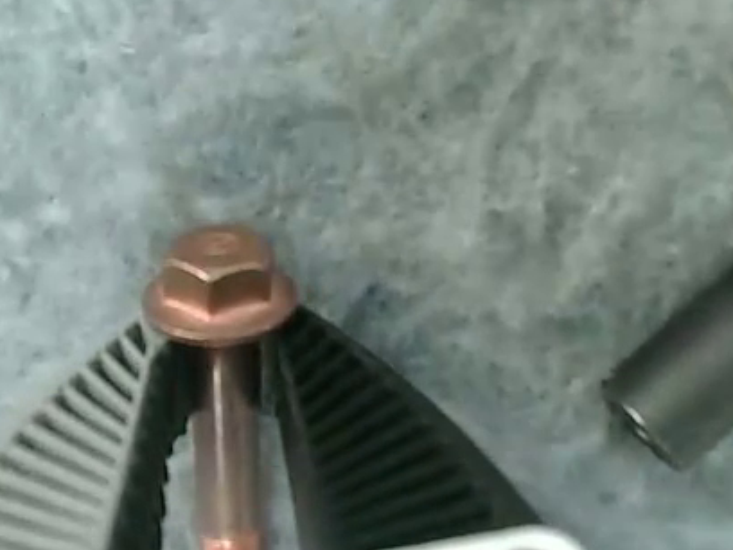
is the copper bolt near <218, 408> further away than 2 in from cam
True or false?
true
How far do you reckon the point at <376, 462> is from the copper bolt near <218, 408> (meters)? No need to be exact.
0.03 m
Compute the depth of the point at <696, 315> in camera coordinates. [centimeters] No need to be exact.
12 cm
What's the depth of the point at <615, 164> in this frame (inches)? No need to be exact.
5 in
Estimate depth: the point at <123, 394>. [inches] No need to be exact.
4 in
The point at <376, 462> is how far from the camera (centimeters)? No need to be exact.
10 cm
